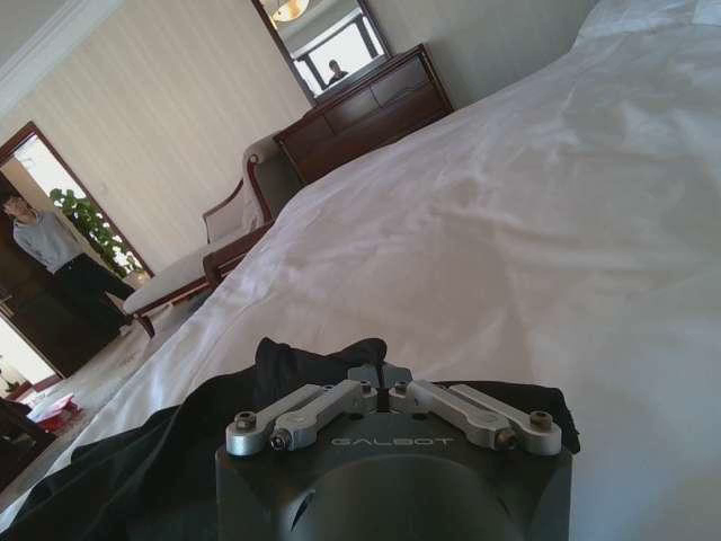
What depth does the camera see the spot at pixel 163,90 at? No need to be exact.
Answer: roughly 3.57 metres
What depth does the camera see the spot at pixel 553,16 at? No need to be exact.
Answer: roughly 2.85 metres
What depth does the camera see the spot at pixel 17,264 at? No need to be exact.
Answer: roughly 4.24 metres
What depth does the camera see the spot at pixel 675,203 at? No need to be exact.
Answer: roughly 0.38 metres
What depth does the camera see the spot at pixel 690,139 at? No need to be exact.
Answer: roughly 0.44 metres
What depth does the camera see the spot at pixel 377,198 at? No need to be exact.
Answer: roughly 0.88 metres
